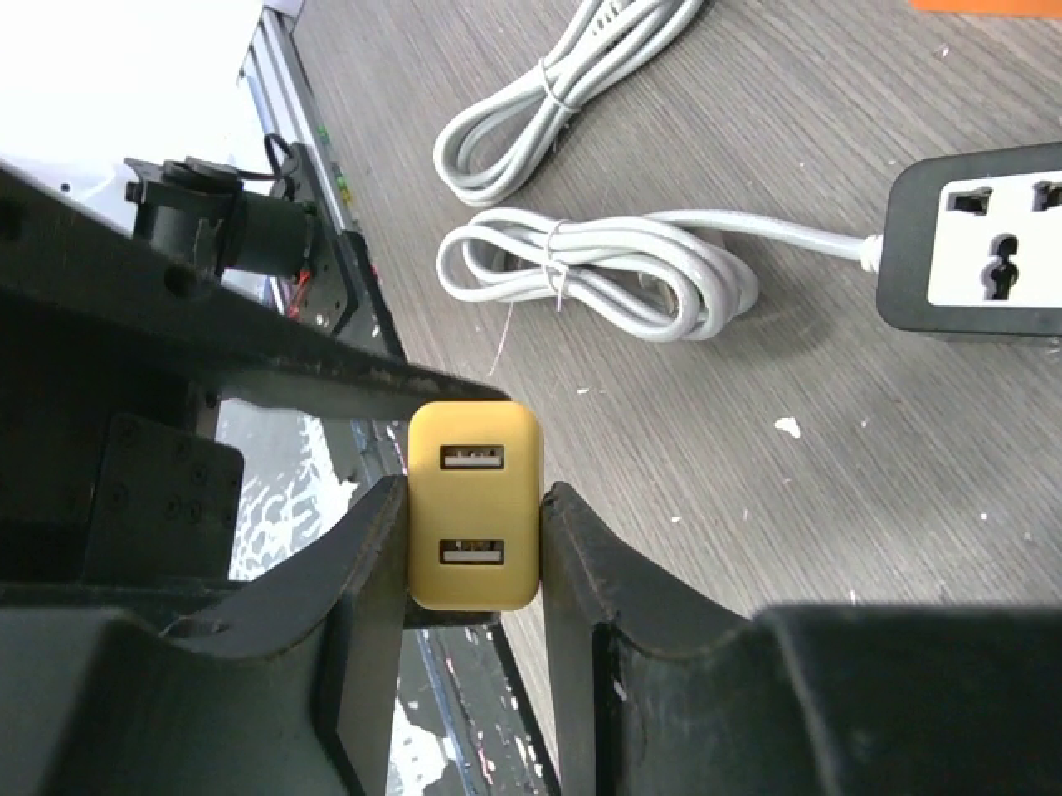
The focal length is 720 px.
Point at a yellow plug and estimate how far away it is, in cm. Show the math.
Position in the image: (473, 438)
Opposite edges: (475, 402), (475, 609)
Size in pixels = 609 − 402 = 207 px
Physical size ≈ 3.9 cm
Depth = focal length × physical size / size in pixels = 720 × 3.9 / 207 = 13.6 cm
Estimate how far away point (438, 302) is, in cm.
44.7
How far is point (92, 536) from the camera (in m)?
0.15
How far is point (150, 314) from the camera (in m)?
0.14
